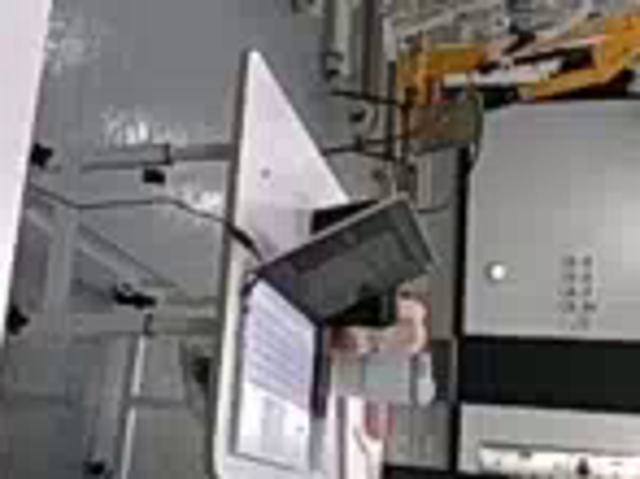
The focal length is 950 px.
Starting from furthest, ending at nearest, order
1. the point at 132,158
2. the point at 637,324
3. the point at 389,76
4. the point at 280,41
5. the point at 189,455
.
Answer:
the point at 637,324 → the point at 389,76 → the point at 280,41 → the point at 189,455 → the point at 132,158

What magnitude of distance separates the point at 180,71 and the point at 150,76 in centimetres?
23.2

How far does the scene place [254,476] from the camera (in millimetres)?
1294

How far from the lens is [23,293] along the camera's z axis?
6.516ft

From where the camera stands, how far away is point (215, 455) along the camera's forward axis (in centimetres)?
116.5

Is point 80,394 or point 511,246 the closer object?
point 80,394

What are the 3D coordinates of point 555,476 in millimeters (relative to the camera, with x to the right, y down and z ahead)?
(2134, 2204, 9155)

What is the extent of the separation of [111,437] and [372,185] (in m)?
3.466

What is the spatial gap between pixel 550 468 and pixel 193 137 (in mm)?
7069

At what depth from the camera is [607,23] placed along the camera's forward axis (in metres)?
6.296

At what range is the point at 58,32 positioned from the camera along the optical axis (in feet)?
7.120

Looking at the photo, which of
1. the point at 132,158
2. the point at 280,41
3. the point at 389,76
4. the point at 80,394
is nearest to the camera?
the point at 132,158

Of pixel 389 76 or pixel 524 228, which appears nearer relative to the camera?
pixel 389 76

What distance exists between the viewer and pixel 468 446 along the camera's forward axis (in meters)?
9.332

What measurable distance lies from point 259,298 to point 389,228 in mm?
202

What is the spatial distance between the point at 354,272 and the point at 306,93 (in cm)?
302.0

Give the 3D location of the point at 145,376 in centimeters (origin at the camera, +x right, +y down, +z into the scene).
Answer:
(-49.8, 38.9, 264.2)

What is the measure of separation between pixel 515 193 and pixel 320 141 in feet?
16.927

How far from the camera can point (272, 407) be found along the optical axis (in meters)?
1.375

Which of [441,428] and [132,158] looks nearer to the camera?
[132,158]

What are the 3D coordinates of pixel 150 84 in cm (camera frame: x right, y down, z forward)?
(-49.3, -44.5, 268.1)

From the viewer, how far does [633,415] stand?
9.036 m

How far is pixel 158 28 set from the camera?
274.3 centimetres
